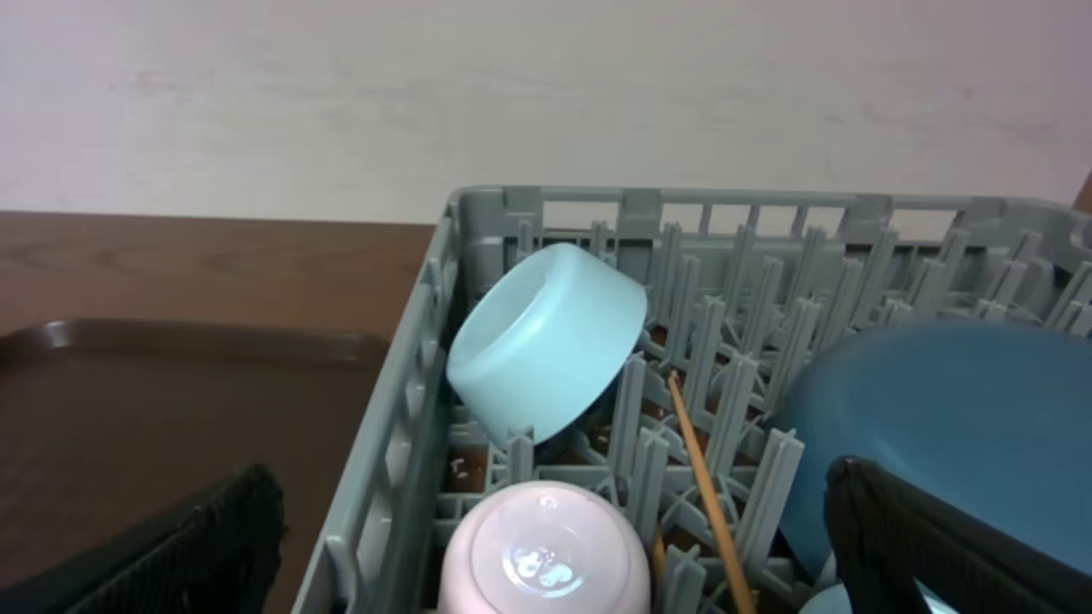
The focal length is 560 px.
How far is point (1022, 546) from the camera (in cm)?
6.4
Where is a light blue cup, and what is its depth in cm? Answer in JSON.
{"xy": [543, 343], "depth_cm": 25.0}
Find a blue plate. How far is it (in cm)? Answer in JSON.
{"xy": [952, 401], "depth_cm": 22.6}
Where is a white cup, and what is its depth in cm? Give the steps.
Position in the image: (543, 556)
Opposite edges: (447, 547), (640, 547)
Span in the image = 640 - 447 = 193 px
True span ≈ 5.4 cm
Distance from the camera = focal length × true span / span in the image = 560 × 5.4 / 193 = 15.7 cm
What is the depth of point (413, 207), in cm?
61.1
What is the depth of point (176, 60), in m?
0.543
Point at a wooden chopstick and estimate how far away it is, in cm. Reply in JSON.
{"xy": [726, 546], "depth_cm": 25.0}
